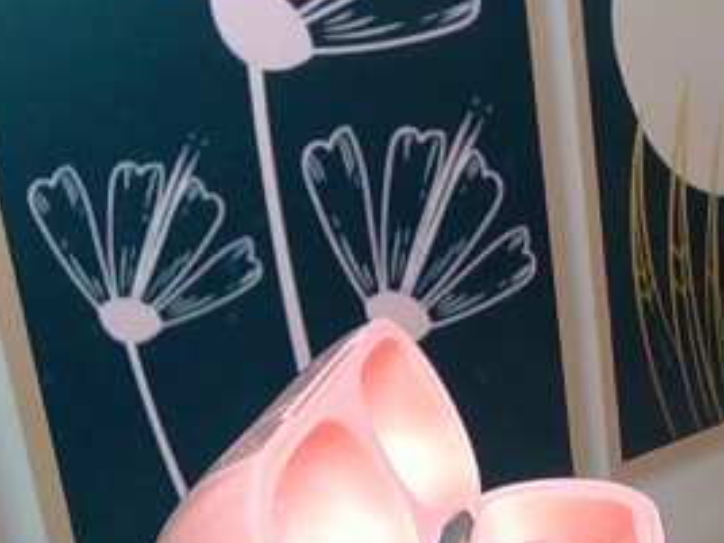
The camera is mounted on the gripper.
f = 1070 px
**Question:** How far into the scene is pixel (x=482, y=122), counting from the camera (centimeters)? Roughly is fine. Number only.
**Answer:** 63

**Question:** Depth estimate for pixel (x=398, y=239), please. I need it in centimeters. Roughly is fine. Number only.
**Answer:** 61

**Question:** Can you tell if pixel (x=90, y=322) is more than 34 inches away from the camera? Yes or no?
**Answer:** No

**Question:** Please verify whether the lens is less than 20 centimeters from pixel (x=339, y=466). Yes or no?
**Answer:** Yes

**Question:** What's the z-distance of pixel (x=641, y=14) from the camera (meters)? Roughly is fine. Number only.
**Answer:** 0.69

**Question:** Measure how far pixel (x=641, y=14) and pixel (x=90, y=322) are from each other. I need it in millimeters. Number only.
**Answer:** 394

